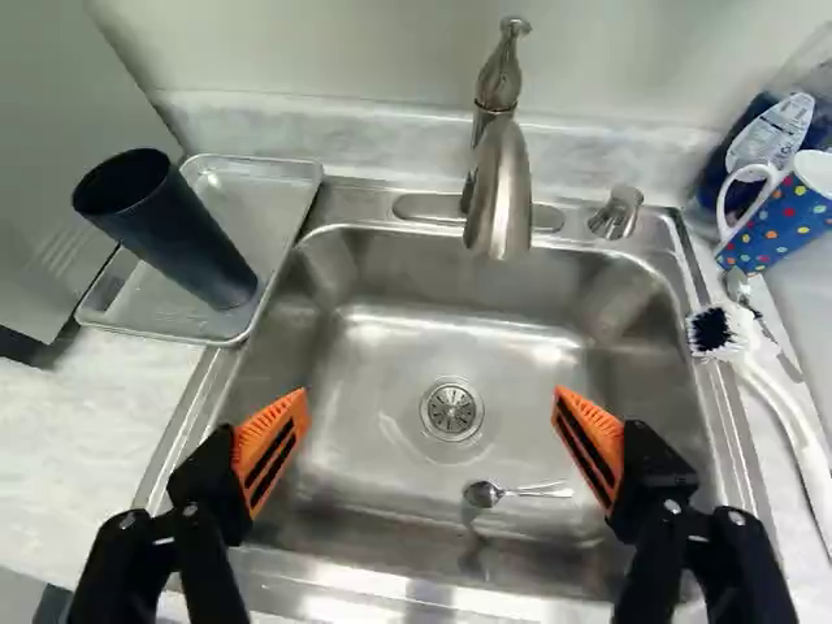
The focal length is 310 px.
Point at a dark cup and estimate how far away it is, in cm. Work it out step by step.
Location: (186, 246)
Edges: (148, 262), (196, 196)
Size in pixels = √((196 - 148)² + (262 - 196)²) = 82 px
Physical size ≈ 8.2 cm
Depth = focal length × physical size / size in pixels = 310 × 8.2 / 82 = 31.0 cm
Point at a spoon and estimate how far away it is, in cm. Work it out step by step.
Location: (484, 494)
Edges: (463, 494), (572, 494)
Size in pixels = 572 - 463 = 109 px
Physical size ≈ 17.2 cm
Depth = focal length × physical size / size in pixels = 310 × 17.2 / 109 = 48.9 cm
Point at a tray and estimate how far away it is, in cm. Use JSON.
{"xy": [258, 198], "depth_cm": 49.8}
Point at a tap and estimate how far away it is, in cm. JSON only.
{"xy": [495, 202], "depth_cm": 22.0}
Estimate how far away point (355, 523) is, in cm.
42.7
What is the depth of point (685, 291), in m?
0.413
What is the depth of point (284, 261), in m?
0.410
